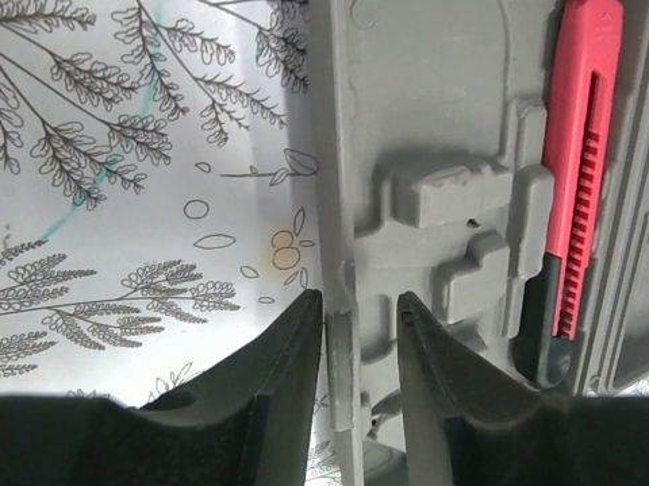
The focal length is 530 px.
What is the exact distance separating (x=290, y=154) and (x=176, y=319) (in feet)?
0.187

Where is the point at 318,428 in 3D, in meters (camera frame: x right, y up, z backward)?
(-0.002, -0.069, -0.198)

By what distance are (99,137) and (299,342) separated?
6.9 cm

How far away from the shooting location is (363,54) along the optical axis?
14.3cm

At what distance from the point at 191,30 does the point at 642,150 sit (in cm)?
16.1

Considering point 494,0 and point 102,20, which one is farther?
point 494,0

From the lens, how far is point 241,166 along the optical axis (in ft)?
0.472

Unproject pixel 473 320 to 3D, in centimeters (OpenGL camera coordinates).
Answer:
(5.7, -3.0, -19.9)

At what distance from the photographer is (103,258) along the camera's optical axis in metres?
0.138

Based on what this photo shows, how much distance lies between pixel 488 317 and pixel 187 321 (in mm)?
115

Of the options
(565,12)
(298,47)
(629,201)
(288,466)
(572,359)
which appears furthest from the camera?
(572,359)

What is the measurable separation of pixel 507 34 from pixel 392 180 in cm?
5.9

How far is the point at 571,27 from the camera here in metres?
0.157

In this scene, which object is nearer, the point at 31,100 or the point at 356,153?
the point at 31,100

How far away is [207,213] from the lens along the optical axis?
14.5cm

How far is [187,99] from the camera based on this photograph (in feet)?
0.429

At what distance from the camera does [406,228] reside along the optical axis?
0.163 meters

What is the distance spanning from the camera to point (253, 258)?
157 millimetres

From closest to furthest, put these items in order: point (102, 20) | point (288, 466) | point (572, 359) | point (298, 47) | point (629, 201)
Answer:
point (288, 466) → point (102, 20) → point (298, 47) → point (629, 201) → point (572, 359)

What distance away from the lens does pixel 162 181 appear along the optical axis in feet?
0.448

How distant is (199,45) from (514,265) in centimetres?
13.0

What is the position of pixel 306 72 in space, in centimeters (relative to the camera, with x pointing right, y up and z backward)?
(-0.5, 4.6, -14.0)

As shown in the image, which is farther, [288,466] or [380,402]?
[380,402]
